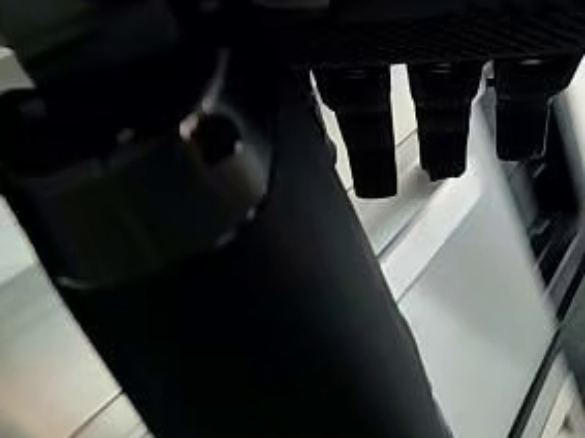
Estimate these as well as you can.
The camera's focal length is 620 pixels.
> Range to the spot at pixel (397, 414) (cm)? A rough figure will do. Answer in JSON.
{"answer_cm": 7}
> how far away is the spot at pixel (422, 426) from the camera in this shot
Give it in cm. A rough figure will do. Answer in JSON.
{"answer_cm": 7}
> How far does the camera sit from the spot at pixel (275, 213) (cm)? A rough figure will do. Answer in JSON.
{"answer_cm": 6}
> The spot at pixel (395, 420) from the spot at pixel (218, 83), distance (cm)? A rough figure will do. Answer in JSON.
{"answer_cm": 4}
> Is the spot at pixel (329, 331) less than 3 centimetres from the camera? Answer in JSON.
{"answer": false}
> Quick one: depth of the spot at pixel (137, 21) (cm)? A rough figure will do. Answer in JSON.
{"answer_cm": 6}
